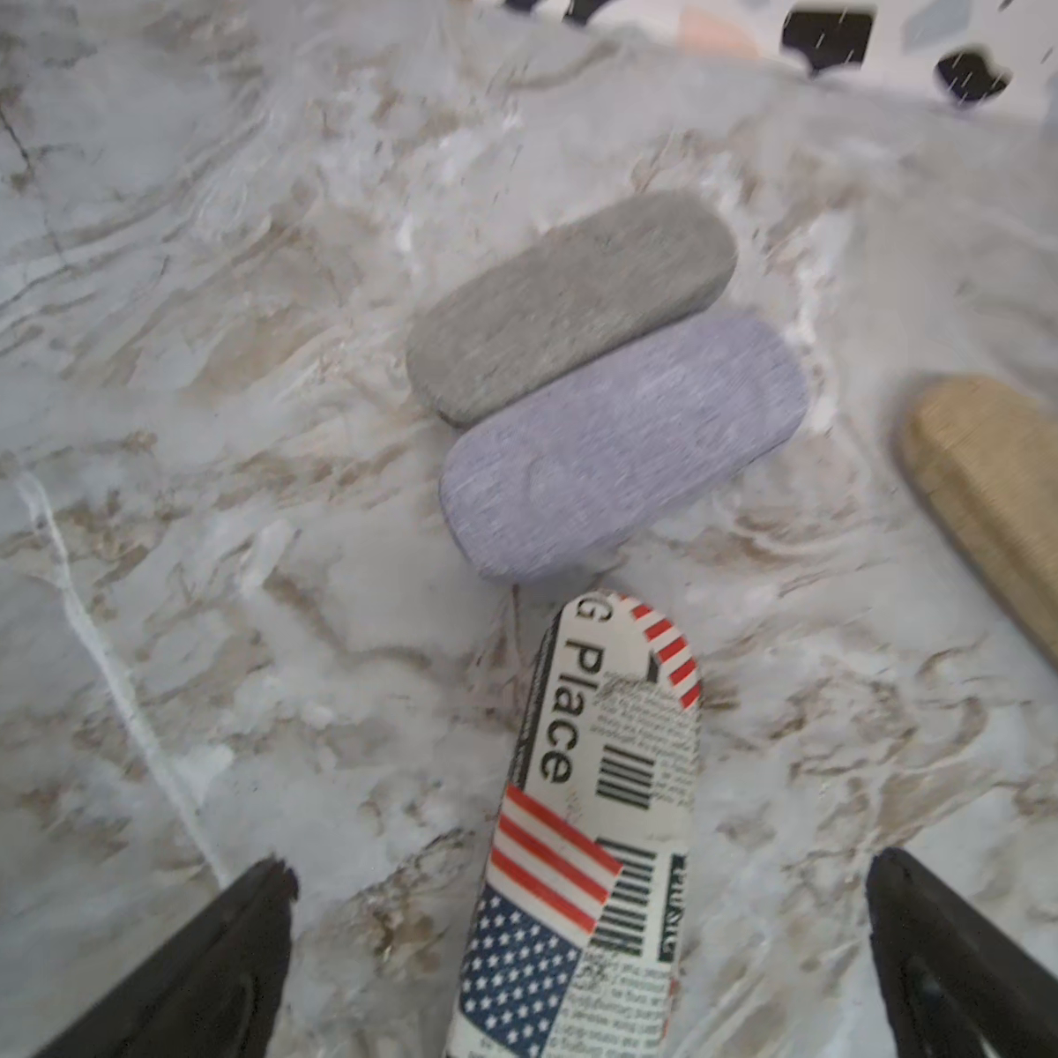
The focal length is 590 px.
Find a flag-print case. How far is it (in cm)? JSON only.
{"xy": [565, 986], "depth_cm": 15.9}
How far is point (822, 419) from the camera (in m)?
0.276
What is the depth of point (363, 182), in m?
0.301
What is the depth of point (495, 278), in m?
0.242
